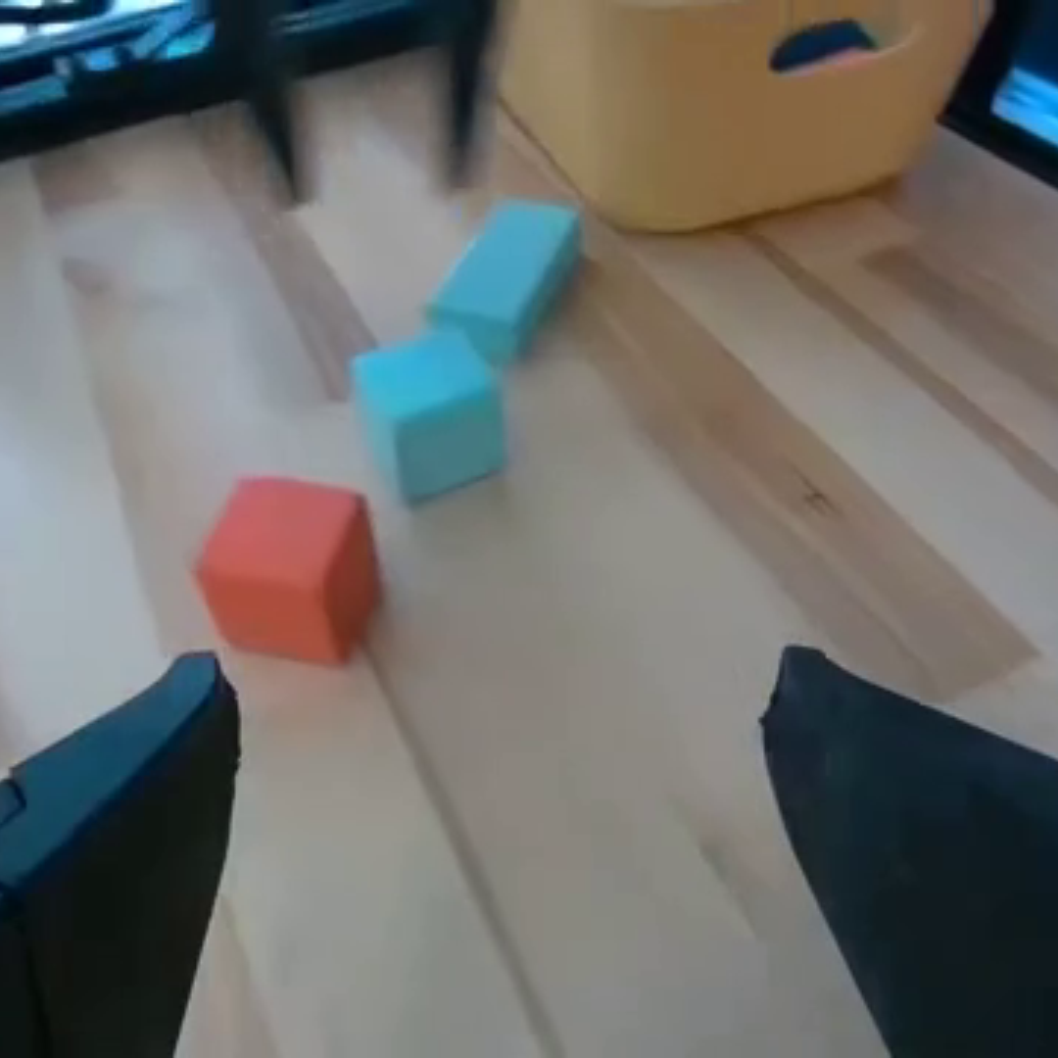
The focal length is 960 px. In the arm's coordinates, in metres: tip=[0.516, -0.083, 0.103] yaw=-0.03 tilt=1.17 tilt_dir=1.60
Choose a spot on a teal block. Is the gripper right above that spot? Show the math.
Teal block: at (504, 283)
Where the gripper would land: (537, 1000)
Gap right in the image ≈ 0.009 m (measured in the arm's xy plane; from this camera angle, the point appears left of the landing spot)
Gap up in the image ≈ 0.193 m
Image right, in the arm's axes = (cos(yaw), sin(yaw)) = (cos(-0.03), sin(-0.03)) = (1.000, -0.030)
Image up, in the arm's axes = (-sin(yaw), cos(yaw)) = (0.030, 1.000)
Move = gap right × image right + gap up × image up = 0.009 × (1.000, -0.030) + 0.193 × (0.030, 1.000) = (0.015, 0.193) m
Goal = tip + move = (0.516, -0.083) + (0.015, 0.193) = (0.531, 0.110) m
Distance to move = √(0.015² + 0.193²) = 0.194 m
Lined up (within 0.02 m)? 0.194 ≥ 0.02, so no
